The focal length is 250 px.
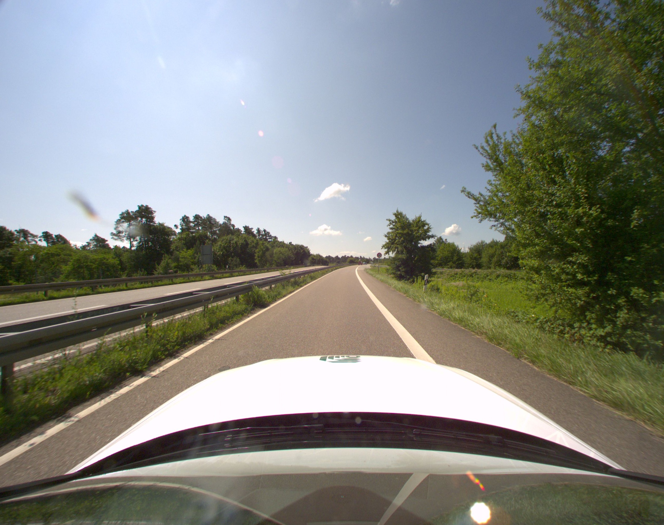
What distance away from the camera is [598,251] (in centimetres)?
442

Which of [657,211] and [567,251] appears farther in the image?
[567,251]

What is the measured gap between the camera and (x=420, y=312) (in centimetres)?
737

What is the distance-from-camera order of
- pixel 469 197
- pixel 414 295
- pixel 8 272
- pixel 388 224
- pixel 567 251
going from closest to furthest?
pixel 567 251
pixel 469 197
pixel 414 295
pixel 388 224
pixel 8 272

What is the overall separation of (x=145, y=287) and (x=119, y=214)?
3047 inches

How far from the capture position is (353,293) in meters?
12.2

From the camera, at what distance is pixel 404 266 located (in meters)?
20.8

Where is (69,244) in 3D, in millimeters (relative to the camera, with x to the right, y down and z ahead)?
(-80208, -4770, 74513)

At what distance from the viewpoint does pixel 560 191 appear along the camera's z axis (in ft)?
15.3

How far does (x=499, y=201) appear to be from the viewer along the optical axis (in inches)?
266

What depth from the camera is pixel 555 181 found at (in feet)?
16.1

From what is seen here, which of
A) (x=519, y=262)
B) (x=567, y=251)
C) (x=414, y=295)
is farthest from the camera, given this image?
(x=414, y=295)

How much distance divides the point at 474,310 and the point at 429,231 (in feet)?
47.9

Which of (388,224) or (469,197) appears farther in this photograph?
(388,224)

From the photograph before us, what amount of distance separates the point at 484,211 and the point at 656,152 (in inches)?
182

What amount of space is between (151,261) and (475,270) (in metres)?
72.6

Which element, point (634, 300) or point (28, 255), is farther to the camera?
point (28, 255)

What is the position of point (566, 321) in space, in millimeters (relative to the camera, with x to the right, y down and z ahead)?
(4951, 1286, 5353)

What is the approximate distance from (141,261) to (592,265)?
261ft

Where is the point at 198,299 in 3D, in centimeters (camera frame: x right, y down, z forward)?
(-330, 89, 592)

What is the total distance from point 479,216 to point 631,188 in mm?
4380

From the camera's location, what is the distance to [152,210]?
246 feet

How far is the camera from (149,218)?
70.2 metres
